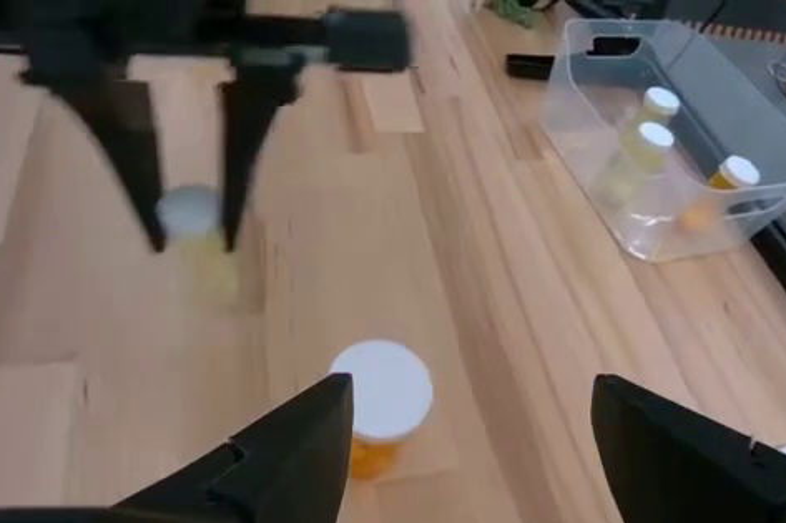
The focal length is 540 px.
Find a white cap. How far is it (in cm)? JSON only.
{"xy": [386, 367], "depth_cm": 23.6}
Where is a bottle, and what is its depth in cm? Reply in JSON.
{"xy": [190, 208], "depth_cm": 23.3}
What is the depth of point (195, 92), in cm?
40.6
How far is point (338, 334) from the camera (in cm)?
31.4
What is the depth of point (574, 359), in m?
0.340
